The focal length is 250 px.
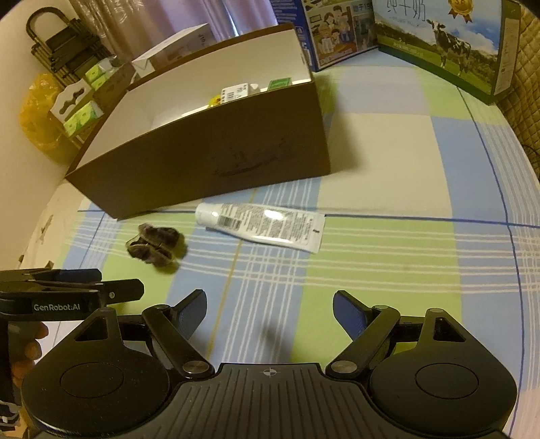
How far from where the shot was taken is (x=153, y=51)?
0.43 metres

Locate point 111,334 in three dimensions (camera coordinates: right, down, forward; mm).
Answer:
(-50, 32, 64)

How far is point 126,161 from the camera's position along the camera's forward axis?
24.5cm

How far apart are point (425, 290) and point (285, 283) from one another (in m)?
0.13

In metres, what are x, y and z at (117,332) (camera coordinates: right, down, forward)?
(-0.049, 0.032, 0.065)

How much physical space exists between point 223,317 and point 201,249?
0.279 ft

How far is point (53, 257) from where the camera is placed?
0.86 meters

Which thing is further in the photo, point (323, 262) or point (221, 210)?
point (221, 210)

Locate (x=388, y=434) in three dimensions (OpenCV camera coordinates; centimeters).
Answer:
(2.3, 3.9, 3.4)

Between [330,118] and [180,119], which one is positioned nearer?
[180,119]

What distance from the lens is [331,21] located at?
0.33 m

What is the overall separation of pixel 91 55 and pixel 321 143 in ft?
6.66

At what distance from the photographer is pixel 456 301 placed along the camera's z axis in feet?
0.56

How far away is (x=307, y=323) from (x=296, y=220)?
104 millimetres

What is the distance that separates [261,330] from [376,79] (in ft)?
1.39

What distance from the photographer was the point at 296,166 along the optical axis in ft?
0.86

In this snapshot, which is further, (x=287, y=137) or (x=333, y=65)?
(x=333, y=65)

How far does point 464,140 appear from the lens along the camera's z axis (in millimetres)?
240

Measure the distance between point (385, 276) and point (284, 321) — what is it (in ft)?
0.32

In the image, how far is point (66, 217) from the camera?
984 millimetres

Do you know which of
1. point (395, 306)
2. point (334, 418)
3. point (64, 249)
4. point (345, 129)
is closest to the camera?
point (334, 418)

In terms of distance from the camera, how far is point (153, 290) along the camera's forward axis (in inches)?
10.53

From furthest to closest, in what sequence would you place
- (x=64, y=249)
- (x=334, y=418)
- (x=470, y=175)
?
(x=64, y=249)
(x=470, y=175)
(x=334, y=418)
